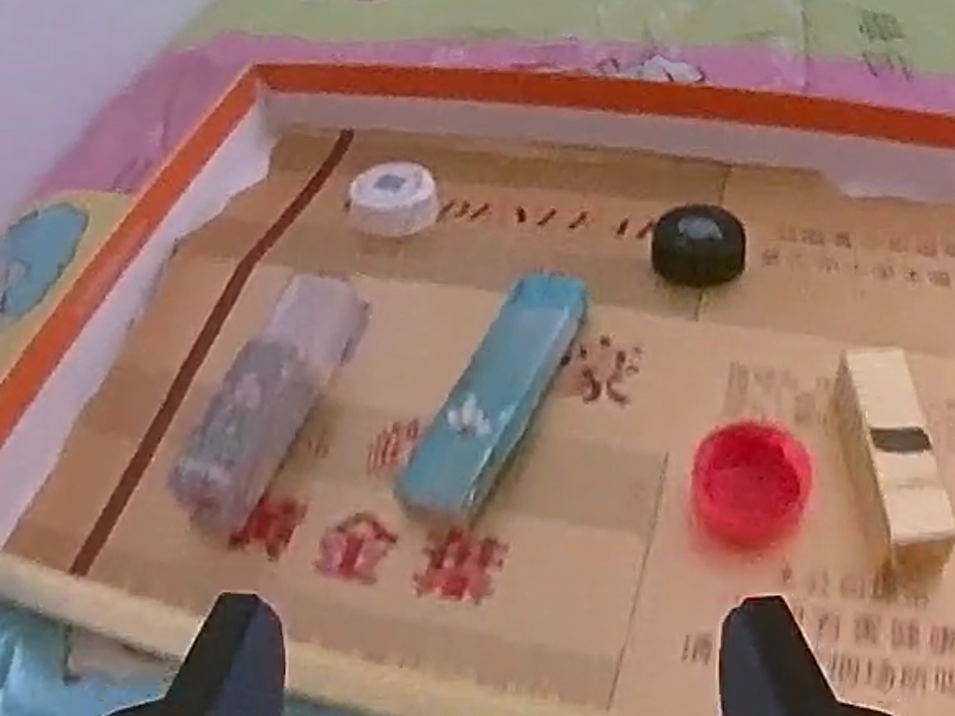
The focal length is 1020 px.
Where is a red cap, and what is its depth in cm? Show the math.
Position in the image: (752, 471)
Endpoints: (691, 485), (810, 485)
Apparent span = 810 - 691 = 119 px
Real span: about 3.0 cm
Distance = focal length * real span / apparent span = 1020 * 3.0 / 119 = 25.7 cm
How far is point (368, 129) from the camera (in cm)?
38.8
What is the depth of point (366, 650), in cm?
23.7
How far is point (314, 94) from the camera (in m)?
0.38
